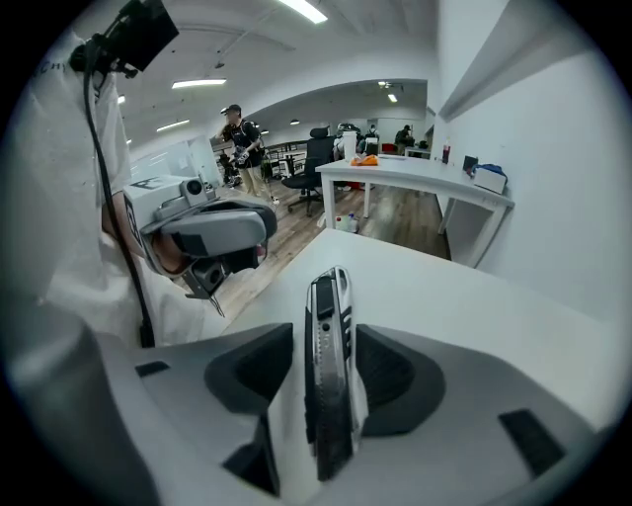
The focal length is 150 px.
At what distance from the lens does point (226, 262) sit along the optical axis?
0.152 m

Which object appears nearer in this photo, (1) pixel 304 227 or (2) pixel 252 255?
(2) pixel 252 255

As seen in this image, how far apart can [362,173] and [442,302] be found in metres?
0.712

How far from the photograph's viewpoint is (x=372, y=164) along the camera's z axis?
0.724 m

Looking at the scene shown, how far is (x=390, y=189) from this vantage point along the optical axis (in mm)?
2721

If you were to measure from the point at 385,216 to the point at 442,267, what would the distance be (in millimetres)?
1885

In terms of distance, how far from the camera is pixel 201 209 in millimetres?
117

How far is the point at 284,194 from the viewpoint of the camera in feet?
9.581

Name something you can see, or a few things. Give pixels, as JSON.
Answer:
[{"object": "knife", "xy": [329, 366]}]

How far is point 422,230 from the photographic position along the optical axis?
1.539 meters

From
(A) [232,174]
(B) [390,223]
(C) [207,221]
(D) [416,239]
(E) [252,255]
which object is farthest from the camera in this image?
(A) [232,174]

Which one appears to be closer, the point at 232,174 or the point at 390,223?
the point at 390,223

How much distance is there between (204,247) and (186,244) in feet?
0.062

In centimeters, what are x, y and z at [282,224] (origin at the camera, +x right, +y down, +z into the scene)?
(-47.7, -34.5, 191.5)

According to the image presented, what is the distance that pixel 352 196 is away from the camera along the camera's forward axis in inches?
99.09

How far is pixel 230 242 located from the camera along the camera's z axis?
9.1cm

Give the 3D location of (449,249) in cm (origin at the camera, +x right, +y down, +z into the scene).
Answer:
(119.0, -1.4, 110.6)

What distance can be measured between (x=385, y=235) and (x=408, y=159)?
2.602 ft
